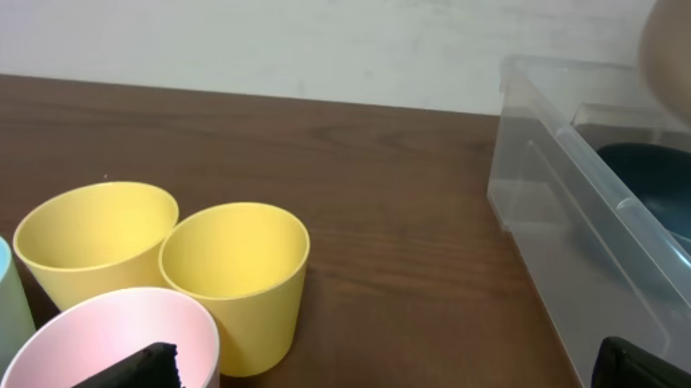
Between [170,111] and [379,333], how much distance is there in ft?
1.31

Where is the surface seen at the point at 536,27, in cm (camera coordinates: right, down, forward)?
(24.4, -21.3, 54.4)

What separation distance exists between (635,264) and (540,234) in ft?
0.39

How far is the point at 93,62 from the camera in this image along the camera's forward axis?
59.7 cm

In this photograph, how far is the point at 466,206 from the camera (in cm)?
42.5

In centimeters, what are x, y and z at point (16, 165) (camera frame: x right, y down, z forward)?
(-31.5, -2.7, 44.0)

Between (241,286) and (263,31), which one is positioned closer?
(241,286)

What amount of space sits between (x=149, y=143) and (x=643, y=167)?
1.662 feet

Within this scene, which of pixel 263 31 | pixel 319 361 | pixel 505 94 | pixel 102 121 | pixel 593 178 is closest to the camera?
pixel 593 178

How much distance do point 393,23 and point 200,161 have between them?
0.955ft

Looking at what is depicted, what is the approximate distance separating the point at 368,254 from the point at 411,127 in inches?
9.88

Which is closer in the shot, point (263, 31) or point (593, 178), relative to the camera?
point (593, 178)

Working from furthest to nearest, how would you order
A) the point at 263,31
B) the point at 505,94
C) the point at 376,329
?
the point at 263,31 → the point at 505,94 → the point at 376,329

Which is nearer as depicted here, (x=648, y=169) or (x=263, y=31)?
(x=648, y=169)

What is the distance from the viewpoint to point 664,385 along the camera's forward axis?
0.06m

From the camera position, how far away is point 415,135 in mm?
544

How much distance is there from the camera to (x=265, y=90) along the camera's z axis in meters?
0.61

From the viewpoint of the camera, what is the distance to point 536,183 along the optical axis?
321 mm

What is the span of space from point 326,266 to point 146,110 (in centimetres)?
34.4

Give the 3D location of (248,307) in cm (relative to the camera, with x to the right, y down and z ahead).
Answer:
(-4.7, 5.6, 21.5)

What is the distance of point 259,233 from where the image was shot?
0.903 feet

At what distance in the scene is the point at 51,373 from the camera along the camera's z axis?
190mm

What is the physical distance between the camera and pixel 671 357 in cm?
17.8
